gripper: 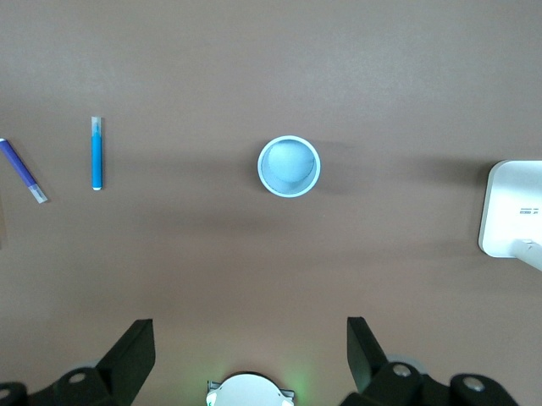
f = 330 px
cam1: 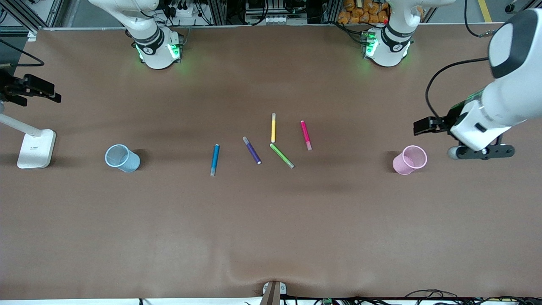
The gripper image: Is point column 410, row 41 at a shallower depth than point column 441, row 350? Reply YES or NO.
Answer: YES
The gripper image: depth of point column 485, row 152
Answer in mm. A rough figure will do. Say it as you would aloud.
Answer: Five hundred thirty-five millimetres
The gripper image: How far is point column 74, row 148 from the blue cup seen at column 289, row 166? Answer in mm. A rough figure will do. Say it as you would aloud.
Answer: Three hundred ninety-four millimetres
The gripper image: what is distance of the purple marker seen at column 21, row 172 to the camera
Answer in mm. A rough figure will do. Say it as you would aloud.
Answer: Five hundred ninety-nine millimetres
